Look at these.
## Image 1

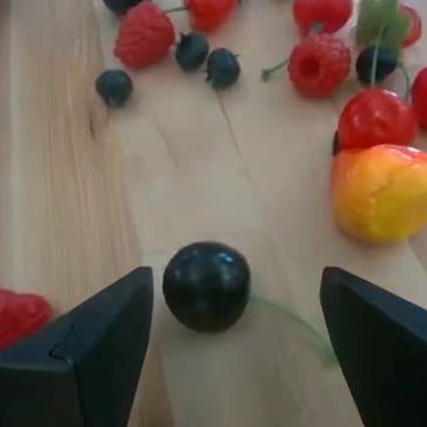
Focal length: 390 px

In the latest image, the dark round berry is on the left.
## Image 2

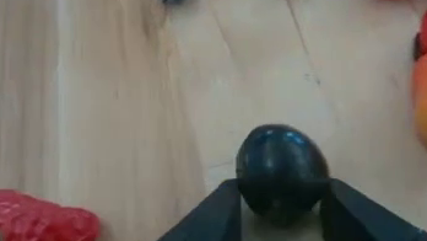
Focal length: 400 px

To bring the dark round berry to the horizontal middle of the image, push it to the left.
